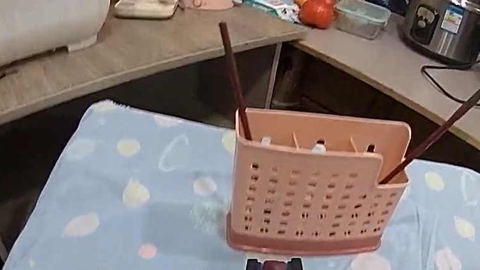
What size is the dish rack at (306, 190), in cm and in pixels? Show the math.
Physical size ≈ 16.0 cm
Opposite edges: (312, 255), (325, 114)
Size in pixels = √((325 - 312)² + (255 - 114)²) = 142 px
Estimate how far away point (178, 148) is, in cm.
53.3
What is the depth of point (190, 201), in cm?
47.3
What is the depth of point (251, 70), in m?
1.008
